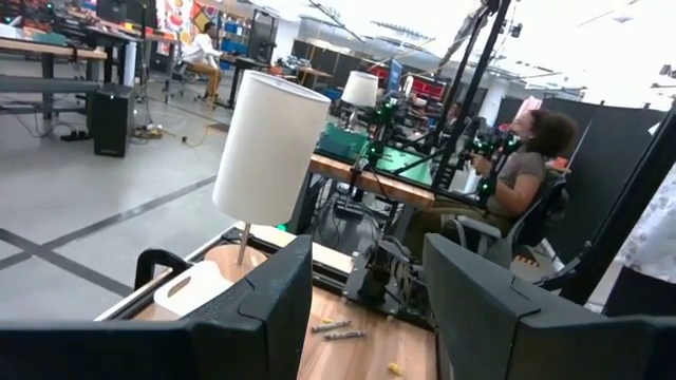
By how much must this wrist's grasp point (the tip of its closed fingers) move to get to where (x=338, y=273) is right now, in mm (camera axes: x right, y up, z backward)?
(-14, -177, -718)

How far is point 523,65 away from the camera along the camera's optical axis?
4670 mm

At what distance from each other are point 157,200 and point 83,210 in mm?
511

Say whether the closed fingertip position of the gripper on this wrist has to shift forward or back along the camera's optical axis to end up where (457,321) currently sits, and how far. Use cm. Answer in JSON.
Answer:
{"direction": "back", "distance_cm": 2.7}

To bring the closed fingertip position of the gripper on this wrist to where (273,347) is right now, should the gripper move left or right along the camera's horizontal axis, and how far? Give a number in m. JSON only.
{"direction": "left", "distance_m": 0.023}

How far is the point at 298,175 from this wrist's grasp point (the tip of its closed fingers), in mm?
531

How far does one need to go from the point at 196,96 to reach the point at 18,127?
10.485ft

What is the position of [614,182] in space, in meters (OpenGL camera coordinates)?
(2.445, 0.096, -3.019)

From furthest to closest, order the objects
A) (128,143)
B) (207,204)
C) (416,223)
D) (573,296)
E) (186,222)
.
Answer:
(128,143) → (207,204) → (186,222) → (416,223) → (573,296)

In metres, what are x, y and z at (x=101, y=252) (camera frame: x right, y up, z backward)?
(-1.383, -0.348, -1.967)

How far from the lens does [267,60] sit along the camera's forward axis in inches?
209.75

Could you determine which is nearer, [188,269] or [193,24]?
[188,269]

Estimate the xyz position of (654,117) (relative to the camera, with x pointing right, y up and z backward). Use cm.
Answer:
(266.2, 63.7, -286.8)

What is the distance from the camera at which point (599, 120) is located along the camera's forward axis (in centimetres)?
345.8

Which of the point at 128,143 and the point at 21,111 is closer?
the point at 21,111

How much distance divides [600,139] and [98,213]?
4.40 m

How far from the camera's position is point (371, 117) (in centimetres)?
250.1

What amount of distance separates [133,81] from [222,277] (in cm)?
445.9

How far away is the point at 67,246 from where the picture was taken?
193.4cm

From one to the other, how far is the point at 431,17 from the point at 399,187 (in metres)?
3.89

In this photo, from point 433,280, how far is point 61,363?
0.08 meters

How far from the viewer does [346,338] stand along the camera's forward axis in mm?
657

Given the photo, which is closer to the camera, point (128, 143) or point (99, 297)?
point (99, 297)

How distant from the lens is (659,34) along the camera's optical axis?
12.619 ft

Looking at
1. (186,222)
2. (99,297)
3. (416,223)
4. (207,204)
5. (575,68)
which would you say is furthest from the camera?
(575,68)

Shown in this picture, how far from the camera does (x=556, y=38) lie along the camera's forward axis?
14.537ft

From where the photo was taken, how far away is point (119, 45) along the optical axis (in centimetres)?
373.0
